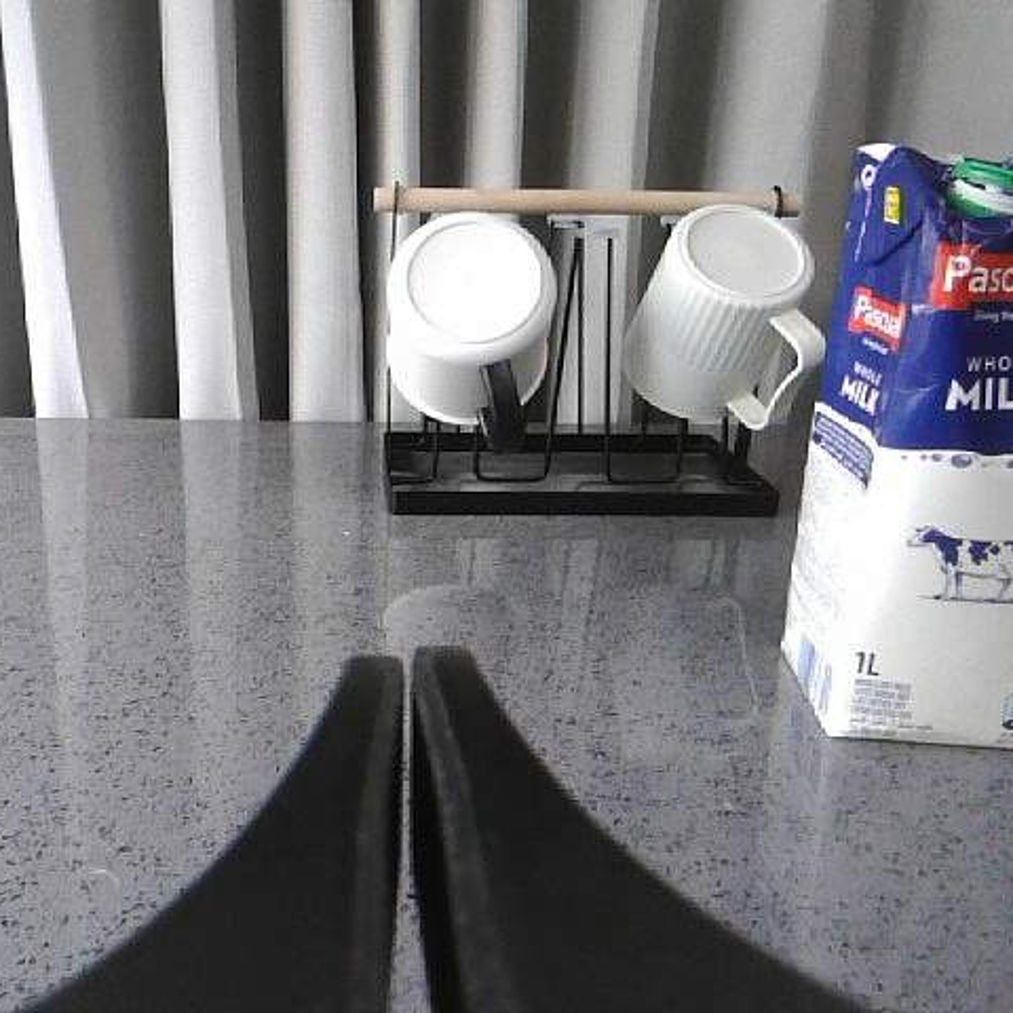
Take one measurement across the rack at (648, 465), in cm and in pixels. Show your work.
Actual size ≈ 18.6 cm
Edges: (584, 513), (586, 190)
Size in pixels = √((586 − 584)² + (513 − 190)²) = 323 px
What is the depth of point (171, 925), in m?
0.066
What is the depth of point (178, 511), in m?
0.586
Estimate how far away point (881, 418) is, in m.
0.343
